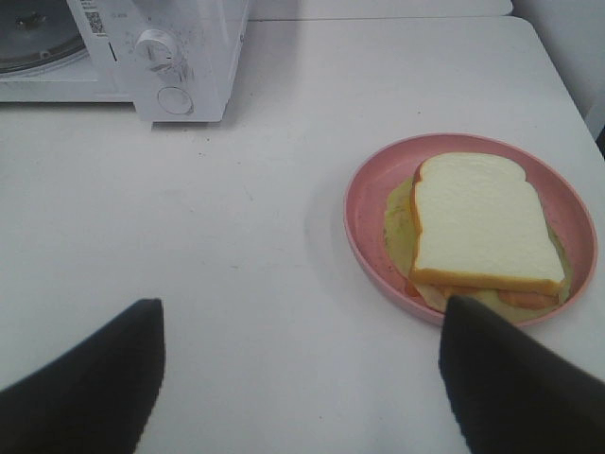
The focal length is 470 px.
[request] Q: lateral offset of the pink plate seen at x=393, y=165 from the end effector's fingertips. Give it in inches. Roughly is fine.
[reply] Close to 4 inches to the right.
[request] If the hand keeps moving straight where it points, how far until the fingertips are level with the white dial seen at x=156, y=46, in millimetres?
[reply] Close to 364 millimetres.
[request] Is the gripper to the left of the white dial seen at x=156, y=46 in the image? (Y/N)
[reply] N
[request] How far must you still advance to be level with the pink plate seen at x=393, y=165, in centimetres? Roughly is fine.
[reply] Looks like 36 centimetres.
